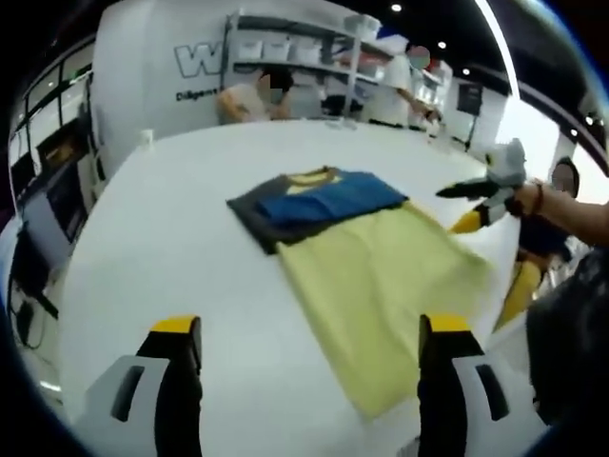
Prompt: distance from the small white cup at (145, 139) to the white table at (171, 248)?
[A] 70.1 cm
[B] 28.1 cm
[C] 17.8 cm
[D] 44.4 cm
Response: A

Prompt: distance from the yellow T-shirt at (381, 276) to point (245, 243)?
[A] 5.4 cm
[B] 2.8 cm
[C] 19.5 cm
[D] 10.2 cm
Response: C

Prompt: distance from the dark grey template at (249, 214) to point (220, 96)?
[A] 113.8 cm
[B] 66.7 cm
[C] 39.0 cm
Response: A

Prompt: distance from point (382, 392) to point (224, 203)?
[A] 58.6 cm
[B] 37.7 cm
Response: B

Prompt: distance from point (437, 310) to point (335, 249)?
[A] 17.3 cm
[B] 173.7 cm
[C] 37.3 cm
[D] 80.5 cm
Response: A

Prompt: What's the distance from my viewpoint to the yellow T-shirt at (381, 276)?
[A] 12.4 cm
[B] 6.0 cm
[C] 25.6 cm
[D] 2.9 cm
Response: C

